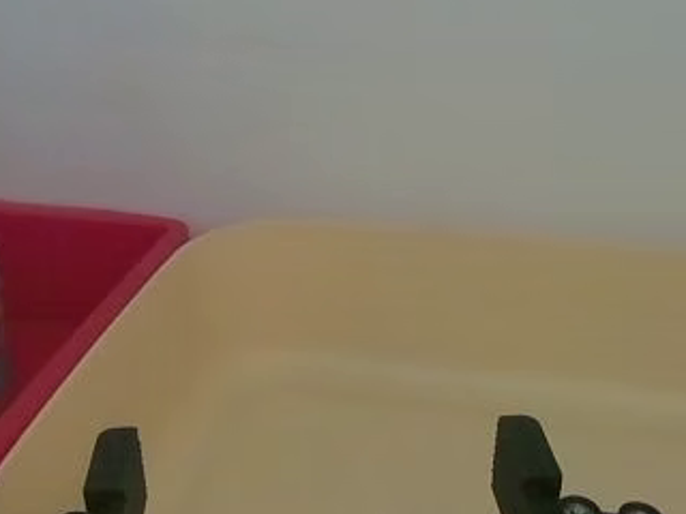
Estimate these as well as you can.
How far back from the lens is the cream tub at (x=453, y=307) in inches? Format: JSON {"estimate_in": 15.5}
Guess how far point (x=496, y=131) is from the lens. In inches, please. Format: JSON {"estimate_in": 14.9}
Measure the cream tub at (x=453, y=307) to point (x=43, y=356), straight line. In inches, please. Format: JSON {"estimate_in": 8.0}
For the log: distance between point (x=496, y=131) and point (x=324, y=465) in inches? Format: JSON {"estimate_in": 6.5}
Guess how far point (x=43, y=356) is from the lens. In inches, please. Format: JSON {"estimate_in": 16.2}
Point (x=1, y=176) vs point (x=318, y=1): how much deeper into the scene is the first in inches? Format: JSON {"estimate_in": 2.8}
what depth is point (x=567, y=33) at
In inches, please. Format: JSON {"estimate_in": 14.0}
